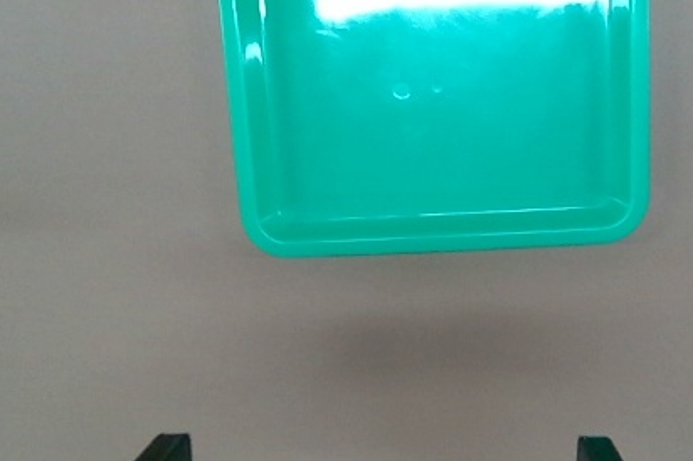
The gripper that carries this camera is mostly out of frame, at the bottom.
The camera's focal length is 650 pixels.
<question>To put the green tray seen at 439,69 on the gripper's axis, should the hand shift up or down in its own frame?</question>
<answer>up</answer>
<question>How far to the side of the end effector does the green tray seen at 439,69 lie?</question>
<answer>2.0 centimeters to the right</answer>
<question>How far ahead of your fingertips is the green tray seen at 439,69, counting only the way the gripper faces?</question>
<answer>about 38.8 centimeters</answer>
